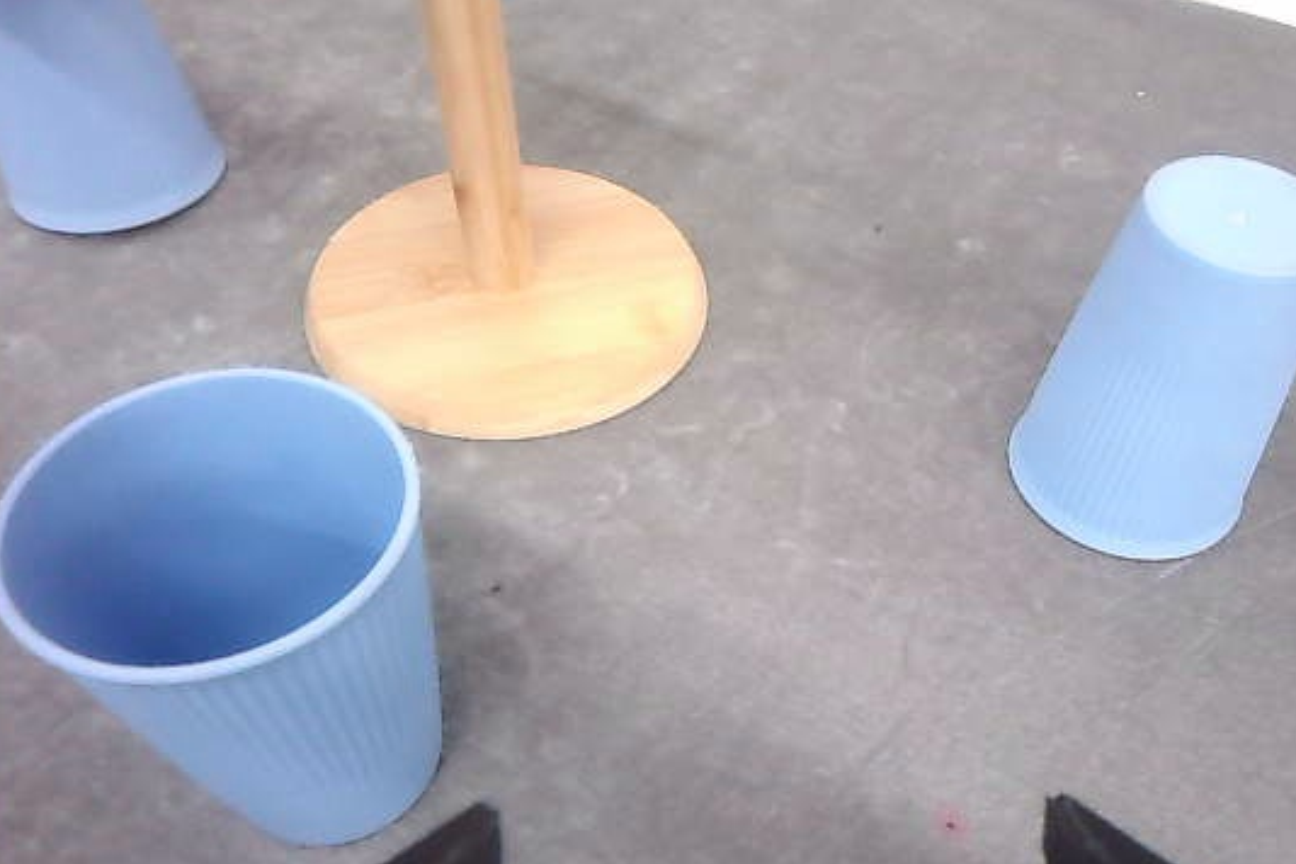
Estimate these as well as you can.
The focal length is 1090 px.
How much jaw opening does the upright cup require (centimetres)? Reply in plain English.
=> Just about 10.7 cm.
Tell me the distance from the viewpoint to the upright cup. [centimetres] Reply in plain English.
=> I'd estimate 28.8 cm.
